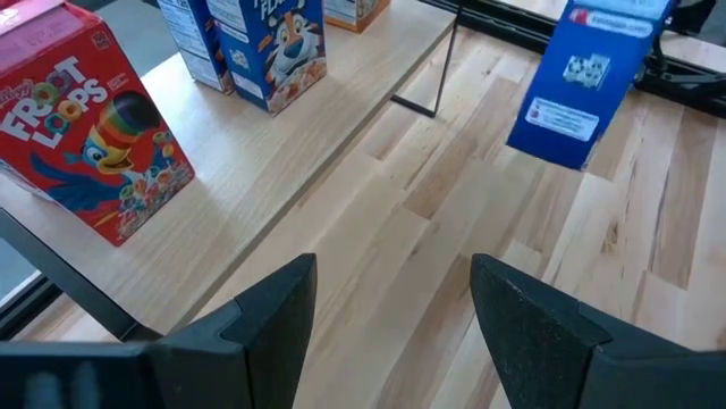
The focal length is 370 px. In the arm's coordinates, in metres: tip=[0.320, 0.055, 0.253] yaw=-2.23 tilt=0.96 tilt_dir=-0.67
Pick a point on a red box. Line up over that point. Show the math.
Red box: at (92, 153)
Spot straight below the gripper: (375, 401)
Gap right in the picture ≈ -0.156 m
Gap up in the picture ≈ 0.089 m
Picture right, in the arm's axes = (cos(yaw), sin(yaw)) = (cos(-2.23), sin(-2.23)) = (-0.612, -0.790)
Picture up, in the arm's axes = (-sin(yaw), cos(yaw)) = (0.790, -0.612)
Move = gap right × picture right + gap up × picture up = -0.156 × (-0.612, -0.790) + 0.089 × (0.790, -0.612) = (0.166, 0.069) m
New position = tip + move = (0.320, 0.055) + (0.166, 0.069) = (0.486, 0.124) m
Distance to move = √(0.166² + 0.069²) = 0.180 m
Lined up before the move (within 0.02 m)? 0.180 ≥ 0.02, so no
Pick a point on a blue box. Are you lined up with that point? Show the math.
Blue box: at (268, 28)
Spot straight below the gripper: (375, 401)
Gap right in the picture ≈ -0.076 m
Gap up in the picture ≈ 0.196 m
Picture right, in the arm's axes = (cos(yaw), sin(yaw)) = (cos(-2.23), sin(-2.23)) = (-0.612, -0.790)
Picture up, in the arm's axes = (-sin(yaw), cos(yaw)) = (0.790, -0.612)
Move = gap right × picture right + gap up × picture up = -0.076 × (-0.612, -0.790) + 0.196 × (0.790, -0.612) = (0.201, -0.060) m
New position = tip + move = (0.320, 0.055) + (0.201, -0.060) = (0.521, -0.005) m
Distance to move = √(0.201² + (-0.060)²) = 0.210 m
Lined up (within 0.02 m)? 0.210 ≥ 0.02, so no
